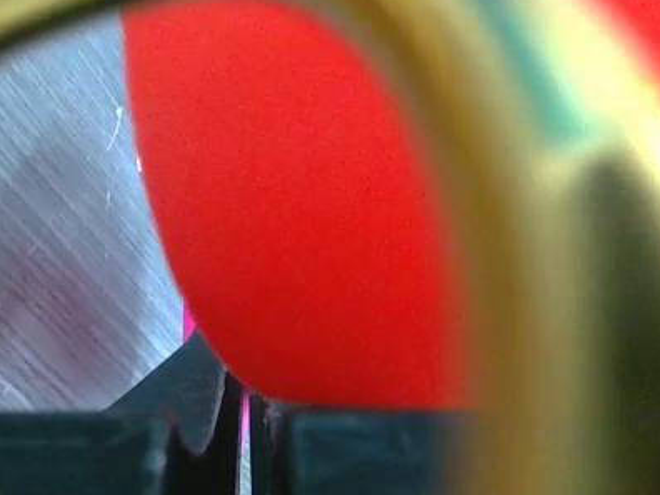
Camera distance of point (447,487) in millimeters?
About 34 mm
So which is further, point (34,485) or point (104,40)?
Point (104,40)
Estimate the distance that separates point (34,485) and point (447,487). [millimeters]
About 21 mm
